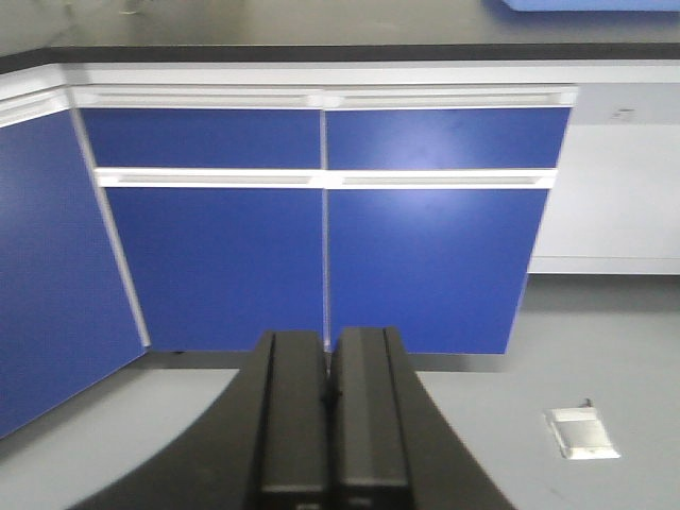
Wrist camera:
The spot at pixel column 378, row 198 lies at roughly 897 millimeters from the camera.
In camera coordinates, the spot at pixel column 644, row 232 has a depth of 1345 millimeters.
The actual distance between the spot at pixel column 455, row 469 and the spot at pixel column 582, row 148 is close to 1289 millimeters.
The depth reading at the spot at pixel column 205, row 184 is 887 millimeters.
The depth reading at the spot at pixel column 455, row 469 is 73 millimeters.
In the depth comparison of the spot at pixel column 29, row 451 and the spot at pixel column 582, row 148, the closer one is the spot at pixel column 29, row 451.
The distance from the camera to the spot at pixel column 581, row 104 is 1138 millimeters.
